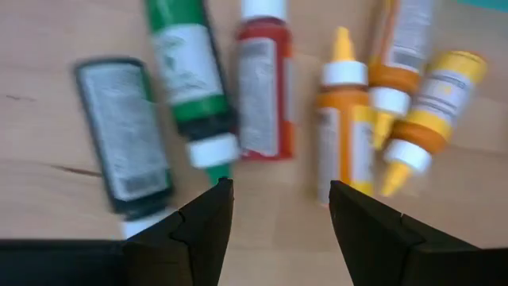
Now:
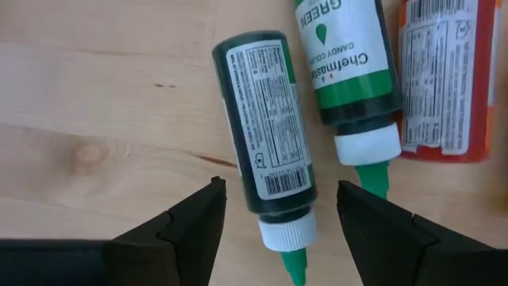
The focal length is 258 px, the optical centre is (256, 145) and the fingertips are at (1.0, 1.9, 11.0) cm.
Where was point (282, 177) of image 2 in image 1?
[139, 180]
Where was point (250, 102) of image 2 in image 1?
[107, 116]
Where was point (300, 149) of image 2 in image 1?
[156, 156]
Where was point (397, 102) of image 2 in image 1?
[230, 117]
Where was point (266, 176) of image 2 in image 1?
[124, 179]
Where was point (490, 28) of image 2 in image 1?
[284, 70]
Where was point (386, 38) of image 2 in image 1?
[221, 70]
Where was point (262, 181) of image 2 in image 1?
[120, 184]
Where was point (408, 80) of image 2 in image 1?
[240, 102]
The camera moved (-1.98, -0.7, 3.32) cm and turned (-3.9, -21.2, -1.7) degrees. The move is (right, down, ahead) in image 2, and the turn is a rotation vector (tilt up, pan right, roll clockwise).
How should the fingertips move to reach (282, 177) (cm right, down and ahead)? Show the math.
In image 1: (139, 180)
Lens distortion: small
Without the rotation = (139, 180) rotated by (3.9, 21.2, 1.7) degrees = (241, 158)
Parallax in x = 241 - 282 = -41 px
Pixels from centre = 241 - 256 = -15 px
Depth = (focal length * move right - pixels from centre * move ahead) / parallax = (258 * (-1.98) - (-15) * 3.32) / (-41) = (-510.84 - (-49.8)) / (-41) = -461.04 / (-41) = 11.2 cm
Right of the camera = (x - centre x) * depth / focal length = (282 - 256) * 11.2 / 258 = 1.1 cm
Down from the camera = (y - centre y) * depth / focal length = (177 - 145) * 11.2 / 258 = 1.4 cm
From the fingertips = (right, down, depth) - fingertips = (1.1, 1.4, 11.2) - (1.0, 1.9, 11.0) = (0.1, -0.5, 0.2) cm
Would the fingertips close on that exact spot? yes
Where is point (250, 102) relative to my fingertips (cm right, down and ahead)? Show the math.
In image 1: (107, 116)
Lens distortion: small
Without the rotation = (107, 116) rotated by (3.9, 21.2, 1.7) degrees = (216, 100)
Parallax in x = 216 - 250 = -34 px
Pixels from centre = 216 - 256 = -40 px
Depth = (focal length * move right - pixels from centre * move ahead) / parallax = (258 * (-1.98) - (-40) * 3.32) / (-34) = (-510.84 - (-132.8)) / (-34) = -378.04 / (-34) = 11.1 cm
Right of the camera = (x - centre x) * depth / focal length = (250 - 256) * 11.1 / 258 = -0.3 cm
Down from the camera = (y - centre y) * depth / focal length = (102 - 145) * 11.1 / 258 = -1.9 cm
From the fingertips = (right, down, depth) - fingertips = (-0.3, -1.9, 11.1) - (1.0, 1.9, 11.0) = (-1.3, -3.8, 0.1) cm
Would the fingertips close on that exact spot? no
